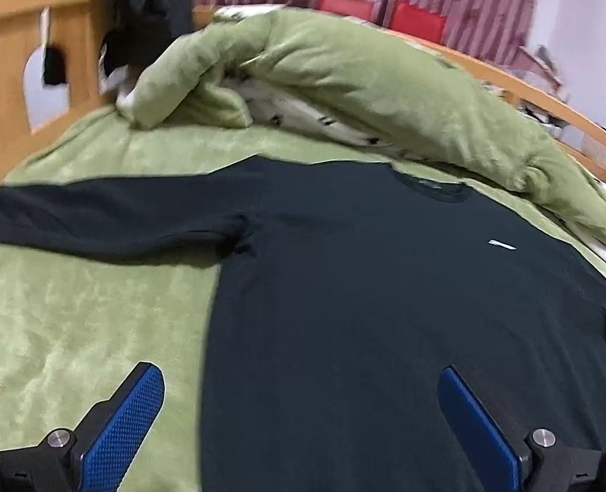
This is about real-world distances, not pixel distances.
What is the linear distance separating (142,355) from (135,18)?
667 mm

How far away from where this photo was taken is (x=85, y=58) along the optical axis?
556mm

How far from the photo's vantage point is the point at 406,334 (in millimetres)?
321

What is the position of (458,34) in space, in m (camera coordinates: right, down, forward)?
(1.085, -1.521, 1.875)

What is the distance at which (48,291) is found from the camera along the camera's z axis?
28.8 centimetres

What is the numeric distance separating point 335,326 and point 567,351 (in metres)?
0.32

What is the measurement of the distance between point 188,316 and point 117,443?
0.24m

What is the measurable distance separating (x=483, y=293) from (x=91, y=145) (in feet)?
2.36

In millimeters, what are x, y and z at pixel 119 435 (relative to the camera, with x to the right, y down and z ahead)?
(-52, 53, 74)

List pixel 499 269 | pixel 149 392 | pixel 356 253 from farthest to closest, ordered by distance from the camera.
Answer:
pixel 499 269 → pixel 356 253 → pixel 149 392

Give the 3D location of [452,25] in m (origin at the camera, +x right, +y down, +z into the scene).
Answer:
(1.030, -1.569, 1.834)

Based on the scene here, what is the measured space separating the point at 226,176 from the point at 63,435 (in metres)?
0.42

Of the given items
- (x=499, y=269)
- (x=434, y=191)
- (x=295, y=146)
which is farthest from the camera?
(x=295, y=146)

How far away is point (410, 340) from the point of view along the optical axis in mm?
315

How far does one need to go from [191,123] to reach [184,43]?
18.5 cm

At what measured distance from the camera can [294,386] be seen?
0.26m

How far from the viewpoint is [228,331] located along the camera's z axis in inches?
11.35

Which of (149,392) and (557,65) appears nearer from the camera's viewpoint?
(149,392)

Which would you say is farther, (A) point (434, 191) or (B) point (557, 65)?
(B) point (557, 65)

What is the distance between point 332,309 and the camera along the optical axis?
32.9 centimetres

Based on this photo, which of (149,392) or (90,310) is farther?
(90,310)

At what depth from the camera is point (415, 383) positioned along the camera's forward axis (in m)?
0.28

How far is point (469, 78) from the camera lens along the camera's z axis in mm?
690
